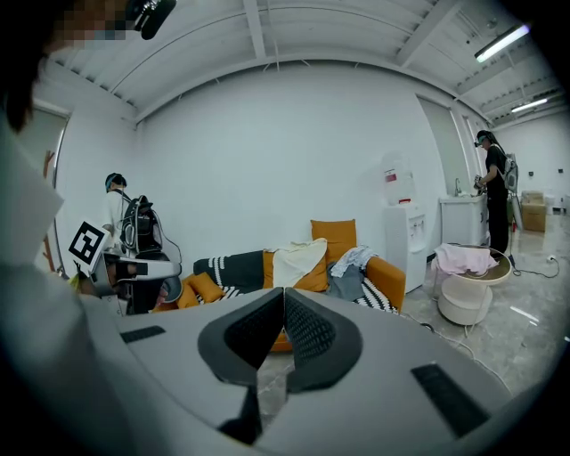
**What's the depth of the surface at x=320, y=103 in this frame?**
1.104 metres.

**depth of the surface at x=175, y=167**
1.212 metres.

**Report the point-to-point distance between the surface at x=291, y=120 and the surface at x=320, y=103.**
0.384 metres.

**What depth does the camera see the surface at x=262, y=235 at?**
1.222 metres.

